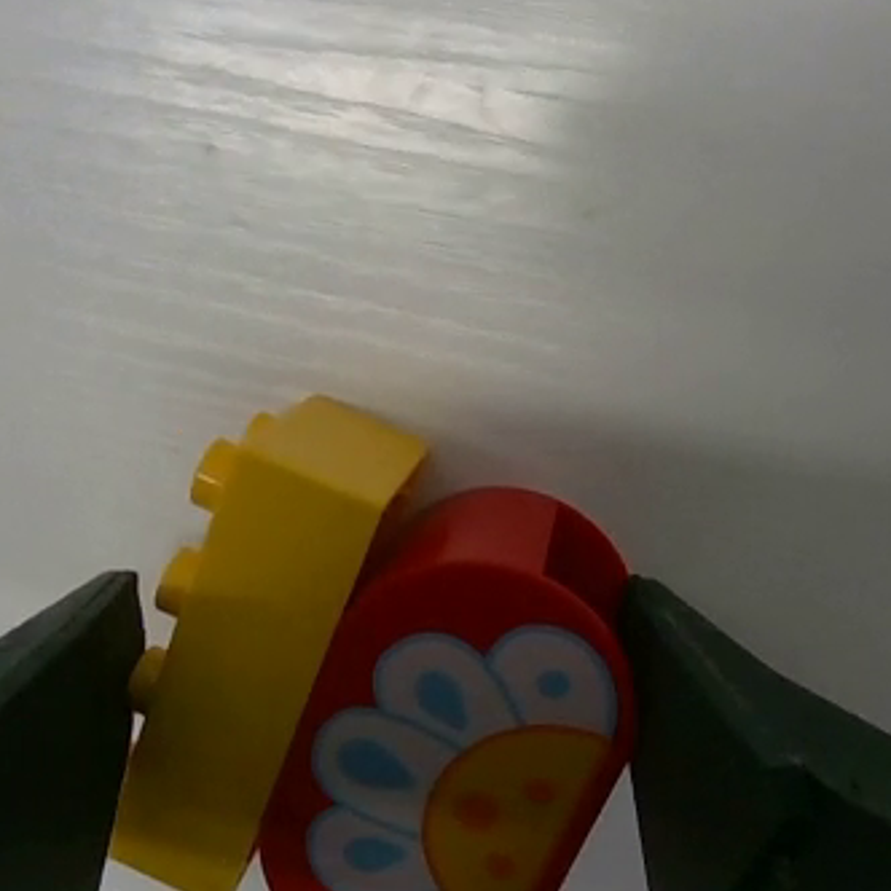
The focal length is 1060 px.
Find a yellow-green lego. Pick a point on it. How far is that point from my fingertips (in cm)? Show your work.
Where the fingertips would meet: at (379, 605), depth ≈ 14.9 cm
Yellow-green lego: at (299, 497), depth ≈ 11.7 cm
Ahead = object depth - fingertip depth = 11.7 - 14.9 = -3.2 cm
Right of the fingertips ≈ -0.8 cm
Down from the fingertips ≈ -1.6 cm
Total distance = sqrt(ahead^2 + right^2 + down^2) = sqrt((-3.2)^2 + (-0.8)^2 + (-1.6)^2) = 3.7 cm
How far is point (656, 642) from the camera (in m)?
0.121
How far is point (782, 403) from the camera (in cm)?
13.7
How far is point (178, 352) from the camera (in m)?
0.151
